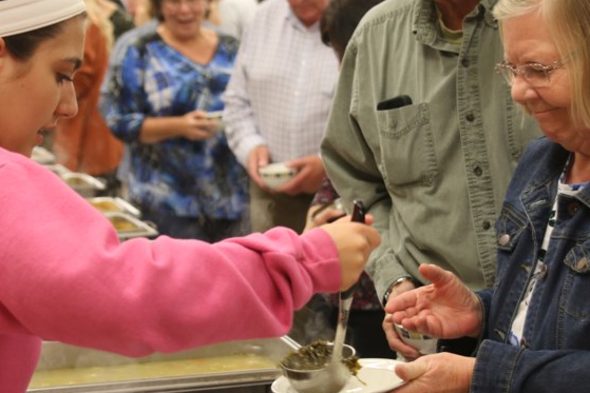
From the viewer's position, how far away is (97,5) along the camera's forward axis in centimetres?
530

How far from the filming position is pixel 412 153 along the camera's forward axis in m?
2.12

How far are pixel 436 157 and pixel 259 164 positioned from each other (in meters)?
1.50

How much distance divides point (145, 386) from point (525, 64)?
32.0 inches

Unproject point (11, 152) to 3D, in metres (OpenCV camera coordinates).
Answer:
(-0.29, -0.05, 1.16)

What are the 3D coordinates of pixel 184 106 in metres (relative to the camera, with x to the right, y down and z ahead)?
(-0.41, -0.33, 4.19)

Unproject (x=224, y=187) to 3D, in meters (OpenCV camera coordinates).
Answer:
(-0.26, -0.03, 4.14)

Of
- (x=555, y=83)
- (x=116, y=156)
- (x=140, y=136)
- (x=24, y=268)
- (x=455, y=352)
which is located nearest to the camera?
(x=24, y=268)

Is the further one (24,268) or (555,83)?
(555,83)

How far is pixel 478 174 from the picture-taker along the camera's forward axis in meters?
2.05

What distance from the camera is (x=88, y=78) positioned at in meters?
4.84

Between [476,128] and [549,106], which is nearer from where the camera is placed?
[549,106]

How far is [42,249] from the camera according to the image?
3.44 feet

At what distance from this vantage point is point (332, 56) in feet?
11.5

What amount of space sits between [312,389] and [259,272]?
0.49 metres

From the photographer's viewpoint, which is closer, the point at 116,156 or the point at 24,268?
the point at 24,268

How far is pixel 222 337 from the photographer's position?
1.15 m

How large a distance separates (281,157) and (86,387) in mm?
1812

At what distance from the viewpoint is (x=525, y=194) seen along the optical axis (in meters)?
1.68

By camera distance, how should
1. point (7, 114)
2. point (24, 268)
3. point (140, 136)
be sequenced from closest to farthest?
point (24, 268) → point (7, 114) → point (140, 136)

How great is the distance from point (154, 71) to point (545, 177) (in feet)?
8.89

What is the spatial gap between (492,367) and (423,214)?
0.66 metres

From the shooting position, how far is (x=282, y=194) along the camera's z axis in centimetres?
349
